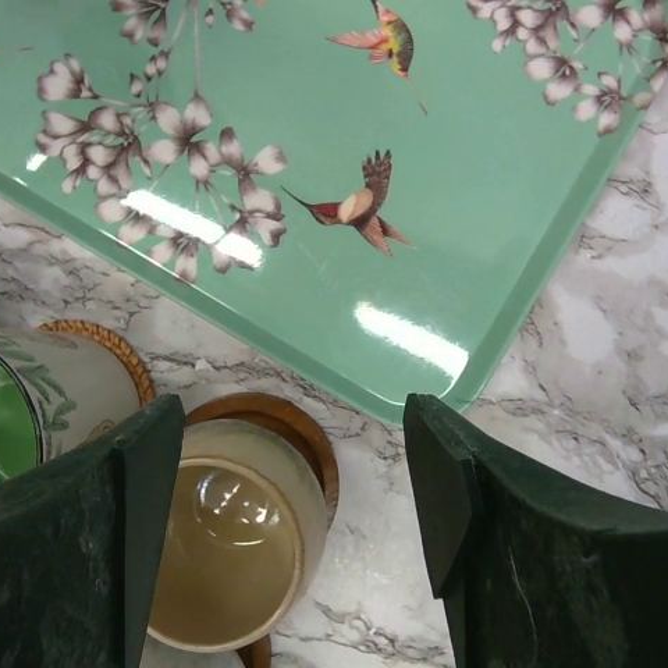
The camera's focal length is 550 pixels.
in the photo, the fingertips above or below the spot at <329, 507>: above
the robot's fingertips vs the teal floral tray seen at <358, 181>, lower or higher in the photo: lower
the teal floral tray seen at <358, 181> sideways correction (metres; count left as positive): -0.03
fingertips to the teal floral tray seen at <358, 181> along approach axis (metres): 0.20
